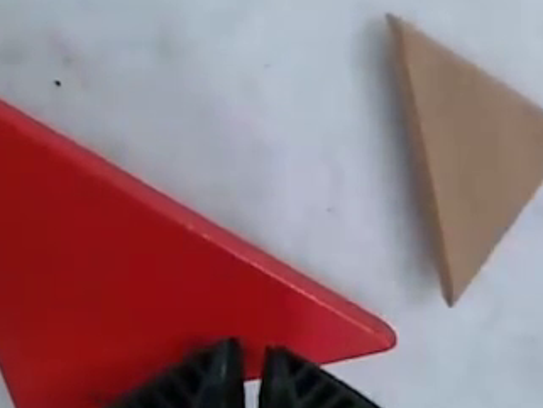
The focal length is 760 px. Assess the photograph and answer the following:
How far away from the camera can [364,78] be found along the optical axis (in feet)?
0.401

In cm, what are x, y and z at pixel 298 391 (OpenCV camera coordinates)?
(0.4, 2.8, 11.2)

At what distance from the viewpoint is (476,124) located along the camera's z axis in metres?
0.115

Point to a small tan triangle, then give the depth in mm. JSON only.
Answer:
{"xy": [476, 153], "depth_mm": 116}

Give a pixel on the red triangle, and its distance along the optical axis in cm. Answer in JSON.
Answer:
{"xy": [87, 271], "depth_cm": 12.3}

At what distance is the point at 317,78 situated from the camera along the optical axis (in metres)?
0.123

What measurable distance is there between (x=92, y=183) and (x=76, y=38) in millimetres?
23

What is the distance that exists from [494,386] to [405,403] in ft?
0.053

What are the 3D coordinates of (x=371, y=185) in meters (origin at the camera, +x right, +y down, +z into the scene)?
(0.017, -0.003, 0.126)

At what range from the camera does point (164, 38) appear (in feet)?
0.401

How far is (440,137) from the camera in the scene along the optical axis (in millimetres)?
116

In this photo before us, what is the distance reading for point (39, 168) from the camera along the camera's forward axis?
0.120 m

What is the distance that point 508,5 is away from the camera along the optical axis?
119 millimetres

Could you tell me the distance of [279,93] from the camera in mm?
123

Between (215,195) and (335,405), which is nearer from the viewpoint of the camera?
(335,405)

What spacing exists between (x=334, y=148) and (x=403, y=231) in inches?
0.72
